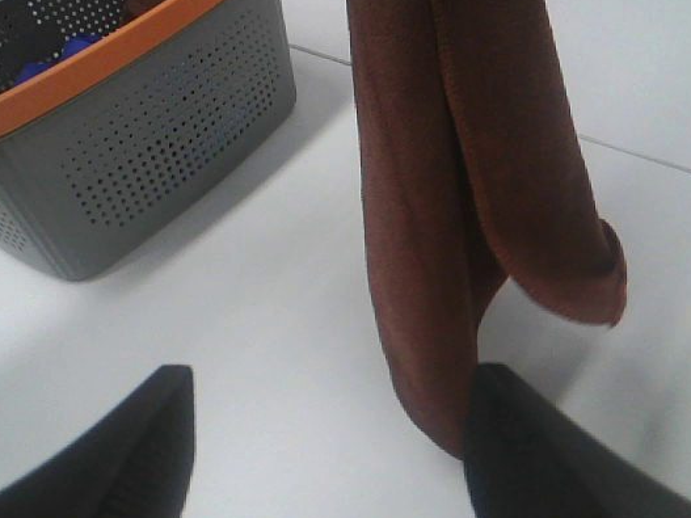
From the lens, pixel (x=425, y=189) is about nine inches away.
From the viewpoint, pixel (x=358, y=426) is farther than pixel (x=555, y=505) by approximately fourteen inches.
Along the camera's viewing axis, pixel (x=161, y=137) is twenty inches out.
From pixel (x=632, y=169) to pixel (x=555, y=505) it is twenty inches.
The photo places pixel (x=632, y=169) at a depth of twenty-one inches.
